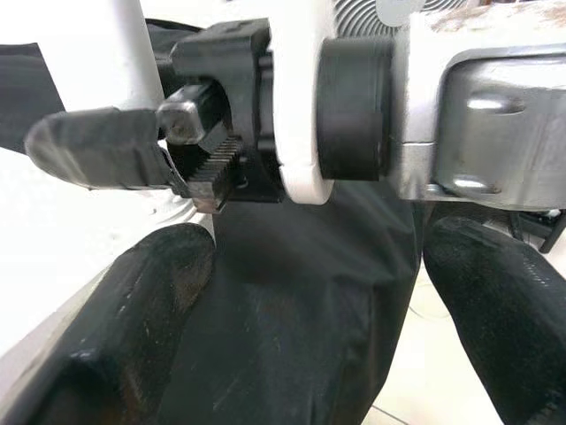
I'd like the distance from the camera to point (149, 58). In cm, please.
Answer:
approximately 12.1 cm
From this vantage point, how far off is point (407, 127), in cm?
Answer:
approximately 8.6 cm
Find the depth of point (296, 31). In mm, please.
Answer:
approximately 81 mm
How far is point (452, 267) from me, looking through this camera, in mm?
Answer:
approximately 87 mm
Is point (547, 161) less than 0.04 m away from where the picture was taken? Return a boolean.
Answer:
false
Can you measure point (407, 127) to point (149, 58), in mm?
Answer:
approximately 88 mm
